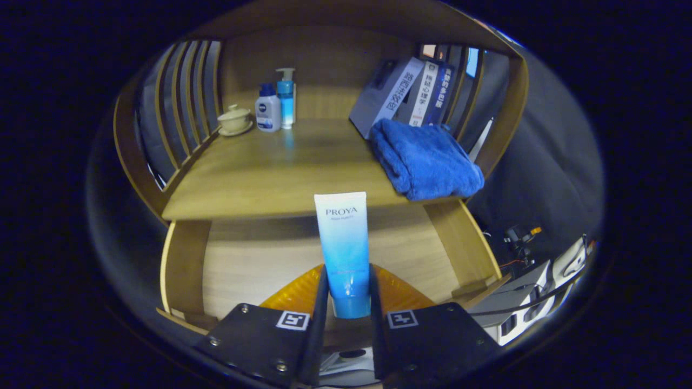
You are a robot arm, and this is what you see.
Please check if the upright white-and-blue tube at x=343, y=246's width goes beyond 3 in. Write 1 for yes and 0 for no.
0

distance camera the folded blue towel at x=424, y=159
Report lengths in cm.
~22.4 cm.

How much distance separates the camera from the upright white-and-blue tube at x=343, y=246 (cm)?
~11.7 cm.

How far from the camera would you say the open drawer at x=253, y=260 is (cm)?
~26.2 cm.

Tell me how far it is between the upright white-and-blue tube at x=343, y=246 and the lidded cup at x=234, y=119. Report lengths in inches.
~15.3 in.

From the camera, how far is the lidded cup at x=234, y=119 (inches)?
~11.3 in.

